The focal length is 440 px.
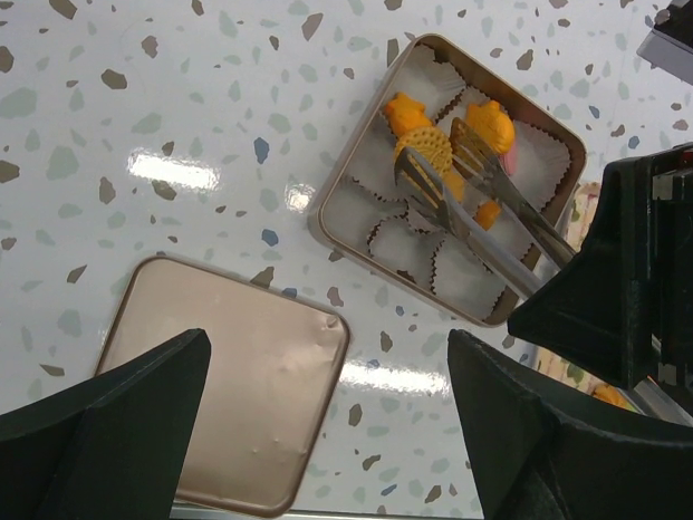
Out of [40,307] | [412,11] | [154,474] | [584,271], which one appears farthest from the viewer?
[412,11]

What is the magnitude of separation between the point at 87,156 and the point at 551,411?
0.37 m

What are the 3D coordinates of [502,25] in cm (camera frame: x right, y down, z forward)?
(15.0, -22.5, 41.4)

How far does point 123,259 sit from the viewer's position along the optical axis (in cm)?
34.4

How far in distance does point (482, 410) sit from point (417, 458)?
1.084 feet

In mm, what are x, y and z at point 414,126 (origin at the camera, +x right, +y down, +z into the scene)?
(55, -107, 350)

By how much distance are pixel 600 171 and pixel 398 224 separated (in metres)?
0.23

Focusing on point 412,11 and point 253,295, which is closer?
point 253,295

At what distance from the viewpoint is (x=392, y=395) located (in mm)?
397

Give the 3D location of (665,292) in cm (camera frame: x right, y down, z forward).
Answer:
(13.5, 1.4, 18.0)

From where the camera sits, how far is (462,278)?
394 mm

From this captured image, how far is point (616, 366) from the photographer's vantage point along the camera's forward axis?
0.652 ft

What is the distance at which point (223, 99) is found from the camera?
0.36 m

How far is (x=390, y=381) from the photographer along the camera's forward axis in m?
0.40

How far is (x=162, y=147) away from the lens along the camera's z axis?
349 millimetres

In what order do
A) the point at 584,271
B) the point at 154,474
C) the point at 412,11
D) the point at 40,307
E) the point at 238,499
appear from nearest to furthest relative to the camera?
the point at 154,474, the point at 584,271, the point at 40,307, the point at 238,499, the point at 412,11

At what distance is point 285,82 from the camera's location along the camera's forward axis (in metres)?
0.37

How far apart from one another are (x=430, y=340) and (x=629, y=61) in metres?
0.36

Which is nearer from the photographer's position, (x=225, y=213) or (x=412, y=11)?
(x=225, y=213)

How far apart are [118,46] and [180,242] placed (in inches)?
6.29

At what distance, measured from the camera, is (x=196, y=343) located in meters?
0.14

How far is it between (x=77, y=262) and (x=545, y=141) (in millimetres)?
413

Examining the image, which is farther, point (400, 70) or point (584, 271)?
point (400, 70)
